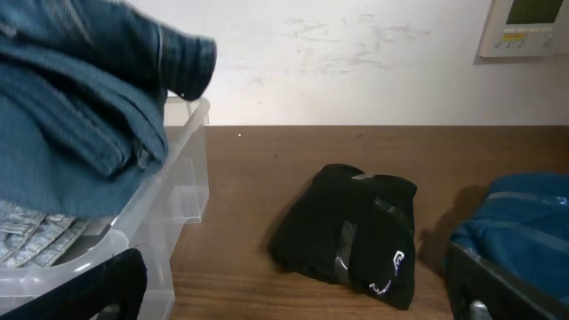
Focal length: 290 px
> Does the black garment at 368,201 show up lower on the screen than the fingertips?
No
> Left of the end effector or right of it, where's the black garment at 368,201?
Right
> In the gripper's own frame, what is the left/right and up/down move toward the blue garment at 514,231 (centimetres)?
21.6 cm right, 10.1 cm down
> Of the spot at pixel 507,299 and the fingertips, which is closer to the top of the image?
The fingertips
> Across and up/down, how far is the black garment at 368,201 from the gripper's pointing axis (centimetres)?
9.1 cm right, 9.8 cm down
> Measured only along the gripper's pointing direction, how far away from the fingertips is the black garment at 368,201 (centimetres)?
19.1 cm
